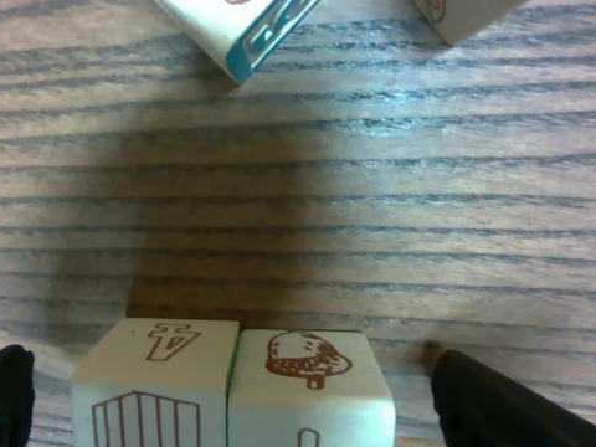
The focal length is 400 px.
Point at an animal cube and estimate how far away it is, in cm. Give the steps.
Position in the image: (149, 380)
Edge pixels: (72, 383), (227, 383)
Span in the image = 227 - 72 = 155 px
Physical span ≈ 3.0 cm
Distance from the camera = focal length · physical span / span in the image = 400 · 3.0 / 155 = 7.7 cm
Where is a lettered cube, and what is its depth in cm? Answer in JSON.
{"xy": [237, 29], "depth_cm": 6.2}
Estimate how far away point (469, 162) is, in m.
0.091
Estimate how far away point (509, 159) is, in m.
0.090
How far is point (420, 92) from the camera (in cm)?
8.9
